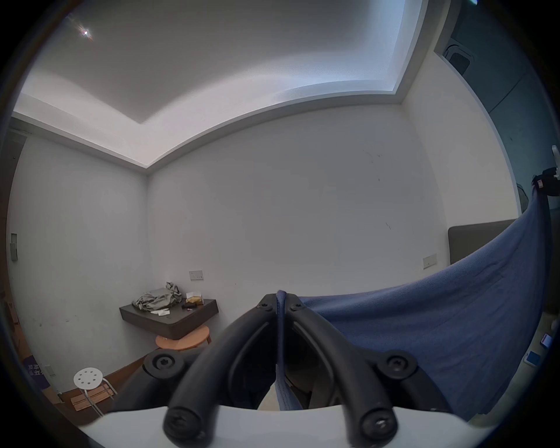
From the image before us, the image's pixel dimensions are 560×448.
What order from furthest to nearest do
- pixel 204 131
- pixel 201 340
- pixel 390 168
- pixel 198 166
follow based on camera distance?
pixel 198 166, pixel 204 131, pixel 390 168, pixel 201 340

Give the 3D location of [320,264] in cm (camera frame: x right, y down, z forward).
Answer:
(31.4, 30.9, 125.6)

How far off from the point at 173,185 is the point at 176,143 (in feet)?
1.67

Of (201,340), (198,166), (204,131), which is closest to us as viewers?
(201,340)

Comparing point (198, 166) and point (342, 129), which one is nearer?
point (342, 129)

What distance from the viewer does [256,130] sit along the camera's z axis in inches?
57.23

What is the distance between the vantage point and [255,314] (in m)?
0.08

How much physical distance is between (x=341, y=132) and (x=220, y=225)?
1386mm

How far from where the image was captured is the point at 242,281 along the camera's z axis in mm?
1375

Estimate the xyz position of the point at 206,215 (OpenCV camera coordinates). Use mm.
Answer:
(-710, -88, 1491)

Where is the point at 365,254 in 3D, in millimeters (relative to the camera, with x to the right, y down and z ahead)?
(671, 232, 1186)

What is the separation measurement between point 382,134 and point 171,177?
2.29m

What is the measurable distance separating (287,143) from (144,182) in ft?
6.34

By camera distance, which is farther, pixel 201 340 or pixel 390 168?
pixel 390 168

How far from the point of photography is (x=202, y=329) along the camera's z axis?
103.1 cm

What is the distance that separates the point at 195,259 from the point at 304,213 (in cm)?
113.2

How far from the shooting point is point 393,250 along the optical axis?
3.723 ft

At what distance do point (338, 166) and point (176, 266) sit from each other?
187.9cm

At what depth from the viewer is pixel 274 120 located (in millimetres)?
1425

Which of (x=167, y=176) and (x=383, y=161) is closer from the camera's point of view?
(x=383, y=161)

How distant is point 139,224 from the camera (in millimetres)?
1565

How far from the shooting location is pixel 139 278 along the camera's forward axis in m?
1.39

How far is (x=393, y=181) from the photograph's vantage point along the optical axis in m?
1.17
